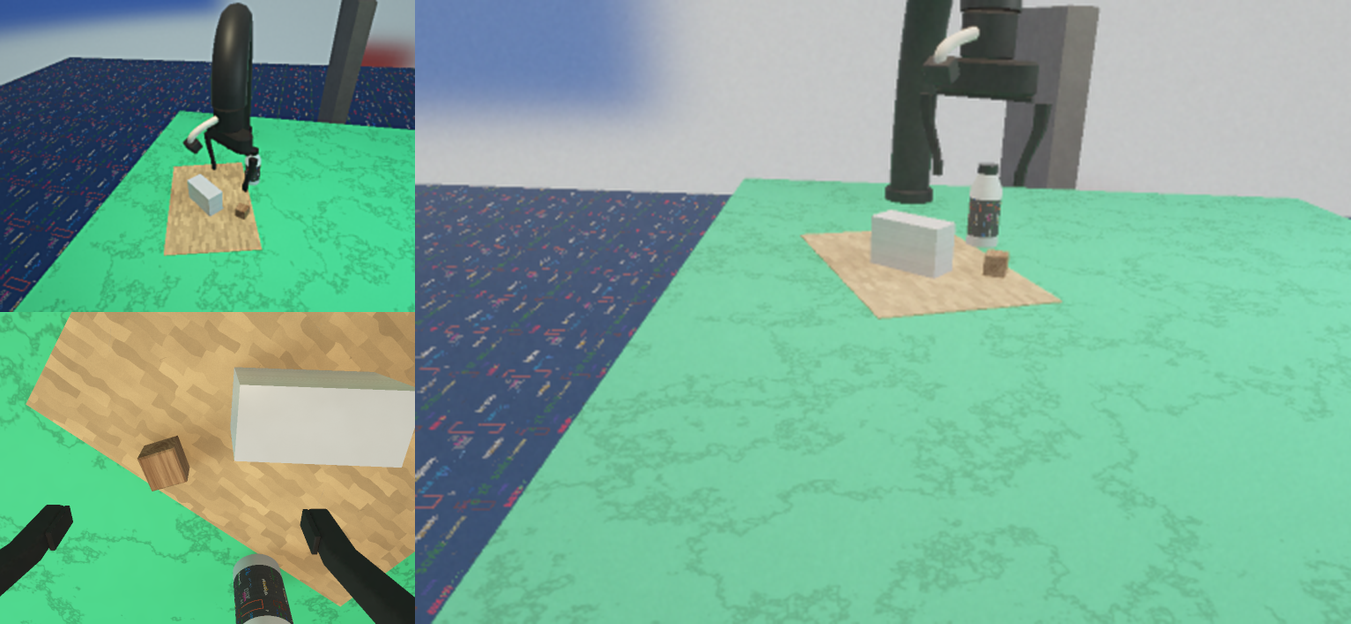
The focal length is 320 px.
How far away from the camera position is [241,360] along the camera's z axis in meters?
0.233

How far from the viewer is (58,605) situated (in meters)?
0.348

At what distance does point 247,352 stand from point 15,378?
0.176 metres

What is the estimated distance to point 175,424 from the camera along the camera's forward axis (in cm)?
25.4

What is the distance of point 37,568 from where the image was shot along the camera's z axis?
1.068 feet

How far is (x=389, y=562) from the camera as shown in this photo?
30.8 cm

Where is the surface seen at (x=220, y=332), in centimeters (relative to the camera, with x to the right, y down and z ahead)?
(0.9, -9.4, 22.5)

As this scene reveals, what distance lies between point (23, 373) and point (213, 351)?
0.144 m

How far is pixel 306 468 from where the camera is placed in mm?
268

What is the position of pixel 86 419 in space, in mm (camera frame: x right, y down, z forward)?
(-96, -38, 254)

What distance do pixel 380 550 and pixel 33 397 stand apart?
12.95 inches

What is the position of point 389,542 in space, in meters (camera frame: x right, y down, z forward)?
(0.168, 0.068, 0.298)

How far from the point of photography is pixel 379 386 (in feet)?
0.602

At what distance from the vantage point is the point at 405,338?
0.224 metres

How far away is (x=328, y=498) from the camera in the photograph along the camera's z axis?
280 millimetres

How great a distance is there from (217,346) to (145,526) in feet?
0.558
